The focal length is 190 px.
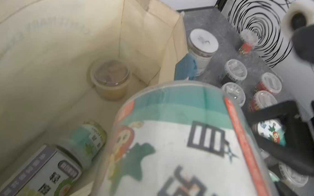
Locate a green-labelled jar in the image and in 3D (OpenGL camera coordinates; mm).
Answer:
(86, 139), at (-112, -62, -340)

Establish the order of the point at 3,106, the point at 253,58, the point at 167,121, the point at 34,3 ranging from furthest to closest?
the point at 253,58, the point at 3,106, the point at 34,3, the point at 167,121

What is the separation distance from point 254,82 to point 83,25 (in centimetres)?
52.0

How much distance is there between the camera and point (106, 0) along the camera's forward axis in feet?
1.063

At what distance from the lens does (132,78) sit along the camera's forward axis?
19.13 inches

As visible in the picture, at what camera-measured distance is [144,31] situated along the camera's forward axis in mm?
349

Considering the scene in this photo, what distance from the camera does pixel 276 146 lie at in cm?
14.9

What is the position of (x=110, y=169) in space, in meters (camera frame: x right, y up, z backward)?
(-0.015, -0.024, -0.073)

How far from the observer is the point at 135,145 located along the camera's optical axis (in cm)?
7.2

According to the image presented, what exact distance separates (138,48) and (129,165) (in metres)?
0.359

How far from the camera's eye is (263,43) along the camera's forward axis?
2.251ft

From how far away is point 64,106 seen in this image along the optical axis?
418 millimetres

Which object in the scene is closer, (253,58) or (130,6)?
(130,6)

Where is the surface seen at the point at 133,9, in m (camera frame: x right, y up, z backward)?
(-0.039, 0.145, -0.332)

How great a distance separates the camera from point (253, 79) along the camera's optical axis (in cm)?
59.1

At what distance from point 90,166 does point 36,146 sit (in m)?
0.100

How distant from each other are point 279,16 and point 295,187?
0.531 metres

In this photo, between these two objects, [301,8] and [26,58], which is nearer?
[301,8]

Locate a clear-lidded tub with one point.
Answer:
[110,78]

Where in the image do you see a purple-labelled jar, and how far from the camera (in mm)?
[41,176], 291 mm
